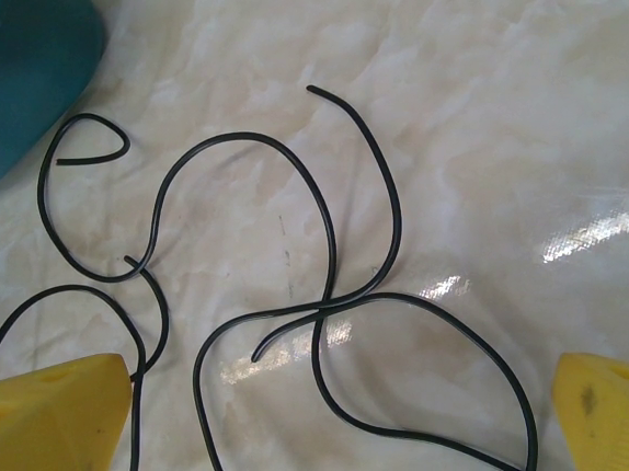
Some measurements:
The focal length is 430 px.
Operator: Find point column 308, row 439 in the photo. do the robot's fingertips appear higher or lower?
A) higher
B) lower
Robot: A) higher
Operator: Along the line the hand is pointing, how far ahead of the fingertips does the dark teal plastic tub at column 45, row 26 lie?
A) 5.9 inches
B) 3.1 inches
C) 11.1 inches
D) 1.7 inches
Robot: A) 5.9 inches
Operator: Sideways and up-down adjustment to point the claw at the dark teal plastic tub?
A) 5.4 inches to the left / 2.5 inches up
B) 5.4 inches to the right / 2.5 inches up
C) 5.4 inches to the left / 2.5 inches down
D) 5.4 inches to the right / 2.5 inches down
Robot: A) 5.4 inches to the left / 2.5 inches up
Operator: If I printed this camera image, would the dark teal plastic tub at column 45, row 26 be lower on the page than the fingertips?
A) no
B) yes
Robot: A) no
